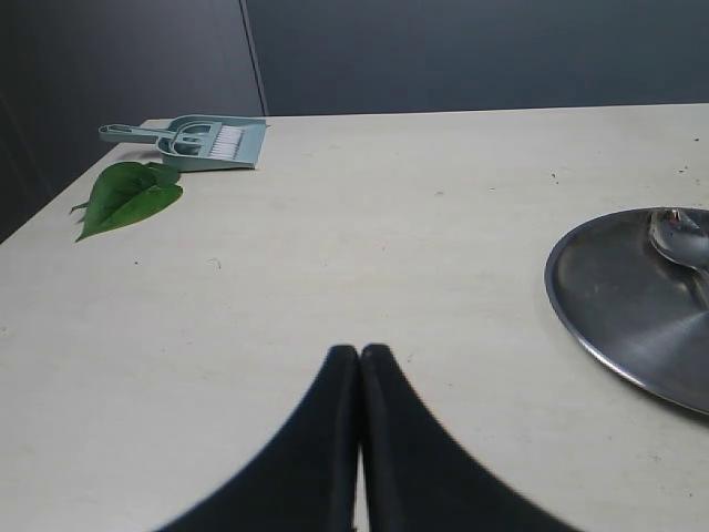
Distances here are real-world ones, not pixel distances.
the spot at column 636, row 463 → the spot at column 687, row 17 length - 31 inches.
camera depth of the spot at column 687, row 17 - 32 inches.
camera range to the spot at column 636, row 463 - 11 inches.
the spot at column 499, row 430 distance from the spot at column 373, row 290 - 5 inches.
the spot at column 633, row 246 depth estimate - 16 inches.
deeper object, the spot at column 499, row 430 vs the spot at column 373, row 290 - The spot at column 373, row 290.
distance from camera to the spot at column 318, row 486 - 3 inches.
point-to-point distance the spot at column 633, row 246–the spot at column 659, row 227 - 1 inch.
